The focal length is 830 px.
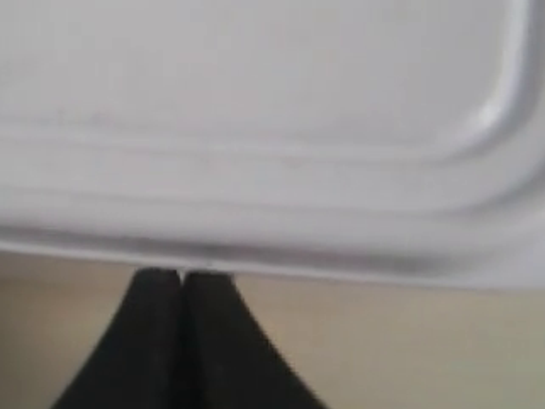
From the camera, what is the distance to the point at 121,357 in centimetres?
9.2

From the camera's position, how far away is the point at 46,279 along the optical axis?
0.180m

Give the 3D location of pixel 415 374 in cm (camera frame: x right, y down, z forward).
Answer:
(2.7, 3.2, 17.0)

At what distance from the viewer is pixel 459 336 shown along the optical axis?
0.172 metres

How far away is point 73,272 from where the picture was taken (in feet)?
0.591

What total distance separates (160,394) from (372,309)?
9.4cm

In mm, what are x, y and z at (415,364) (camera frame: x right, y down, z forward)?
(27, 30, 171)

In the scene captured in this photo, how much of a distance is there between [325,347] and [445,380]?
0.075 feet

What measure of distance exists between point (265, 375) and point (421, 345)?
87 millimetres

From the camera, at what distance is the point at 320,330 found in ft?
0.570

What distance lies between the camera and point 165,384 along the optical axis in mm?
89

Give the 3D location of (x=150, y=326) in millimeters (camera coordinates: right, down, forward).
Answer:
(-14, 14, 99)

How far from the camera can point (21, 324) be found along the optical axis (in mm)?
178

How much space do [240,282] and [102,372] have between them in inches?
3.52

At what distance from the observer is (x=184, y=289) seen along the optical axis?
0.110 m

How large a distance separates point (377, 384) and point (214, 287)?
0.069 m

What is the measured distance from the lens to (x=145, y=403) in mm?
84
